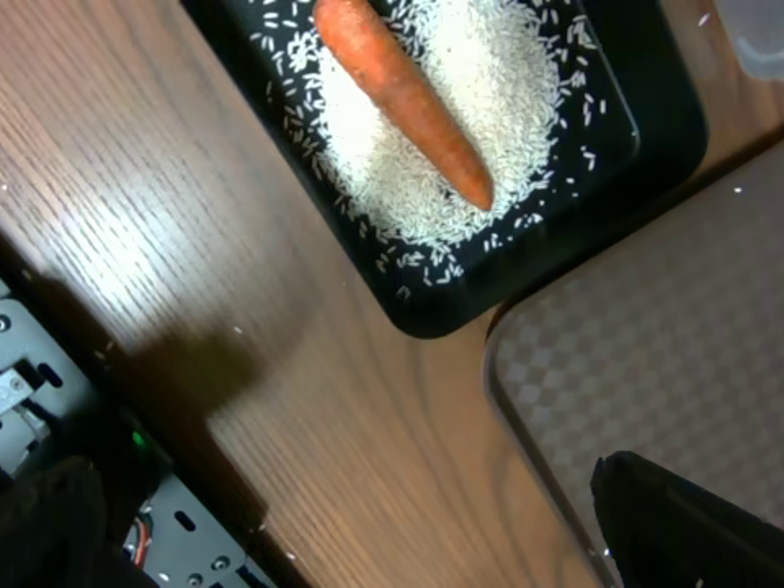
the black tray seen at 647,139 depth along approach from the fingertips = 23.1 cm
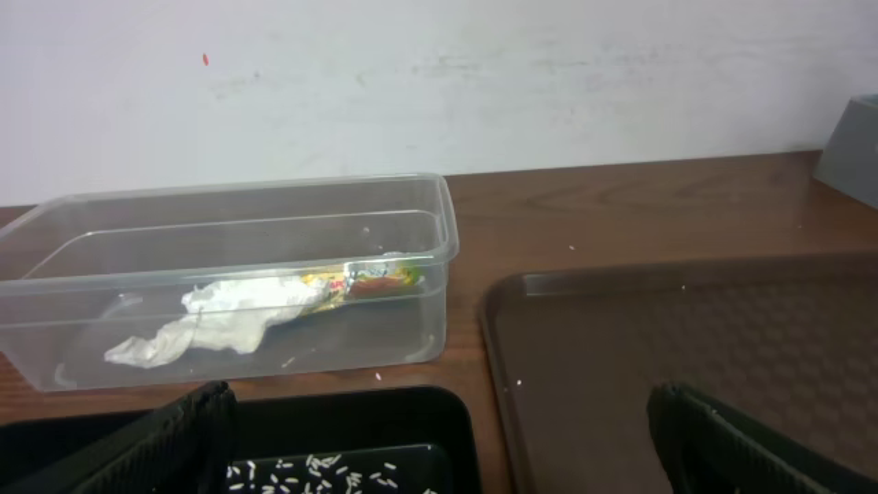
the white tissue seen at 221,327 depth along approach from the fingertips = 16.0 cm
